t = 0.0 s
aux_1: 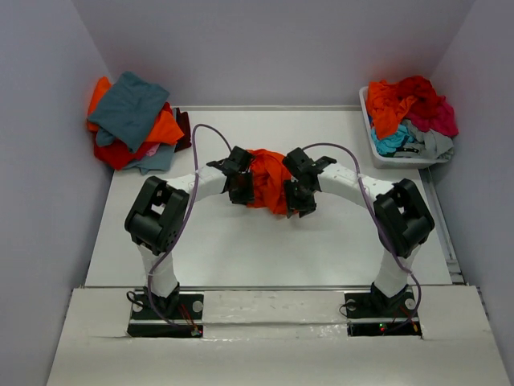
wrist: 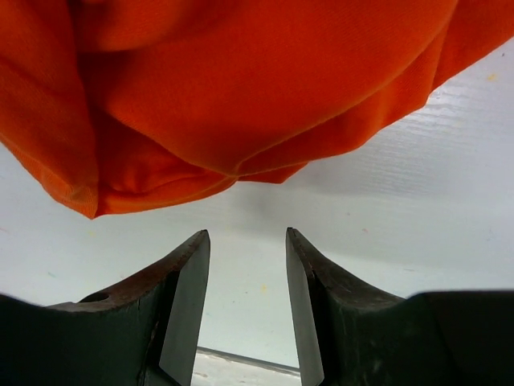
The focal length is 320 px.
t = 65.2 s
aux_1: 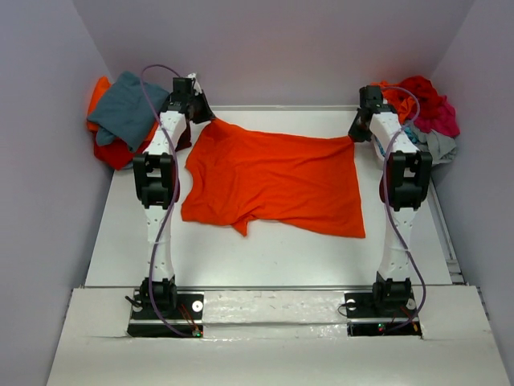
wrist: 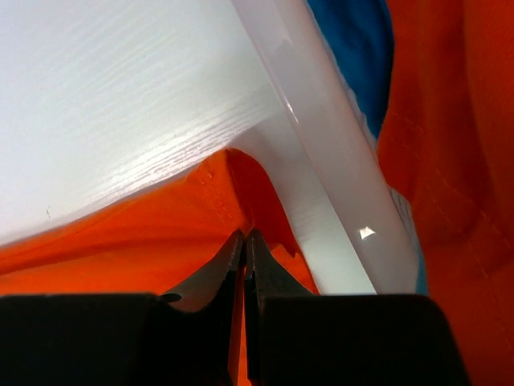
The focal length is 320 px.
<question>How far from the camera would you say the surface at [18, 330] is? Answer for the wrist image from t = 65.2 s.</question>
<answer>3 cm</answer>
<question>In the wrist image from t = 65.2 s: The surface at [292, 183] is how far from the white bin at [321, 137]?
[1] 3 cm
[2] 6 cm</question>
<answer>[1] 3 cm</answer>
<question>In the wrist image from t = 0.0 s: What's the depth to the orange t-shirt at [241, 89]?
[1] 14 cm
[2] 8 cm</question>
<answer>[2] 8 cm</answer>
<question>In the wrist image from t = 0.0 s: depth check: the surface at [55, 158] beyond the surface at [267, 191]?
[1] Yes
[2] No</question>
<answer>[2] No</answer>
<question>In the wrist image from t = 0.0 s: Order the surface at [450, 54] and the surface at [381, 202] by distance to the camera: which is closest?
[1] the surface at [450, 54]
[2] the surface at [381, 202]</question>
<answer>[1] the surface at [450, 54]</answer>
